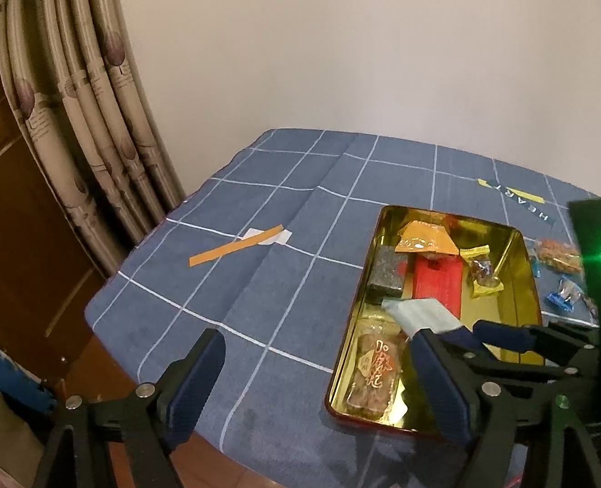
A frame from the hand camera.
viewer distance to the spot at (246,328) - 27 cm
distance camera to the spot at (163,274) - 35 cm
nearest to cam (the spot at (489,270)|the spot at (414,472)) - the spot at (414,472)
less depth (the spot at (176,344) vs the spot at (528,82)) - the spot at (176,344)
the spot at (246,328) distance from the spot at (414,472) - 21 cm
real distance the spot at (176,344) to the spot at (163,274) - 12 cm
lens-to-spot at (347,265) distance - 32 cm
